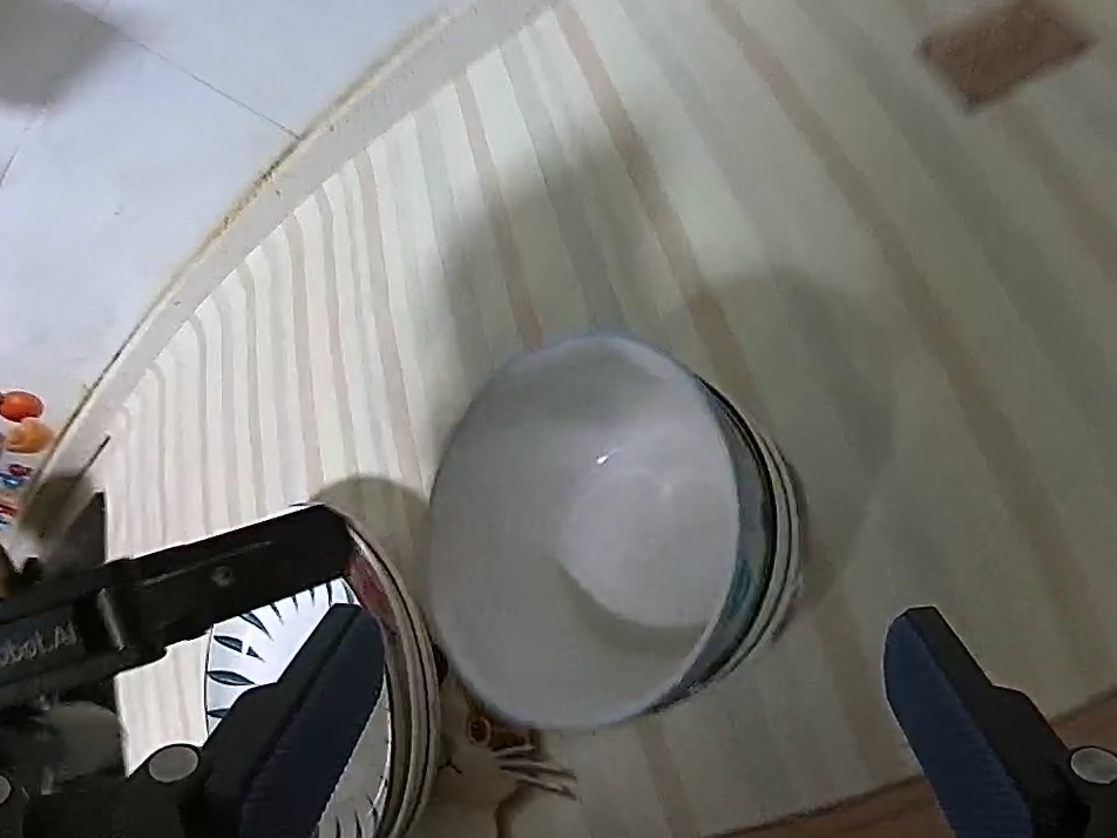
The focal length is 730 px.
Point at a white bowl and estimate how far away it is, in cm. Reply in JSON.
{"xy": [600, 555], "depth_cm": 25.7}
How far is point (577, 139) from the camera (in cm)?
37.5
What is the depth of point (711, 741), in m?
0.264
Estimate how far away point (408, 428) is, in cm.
38.3
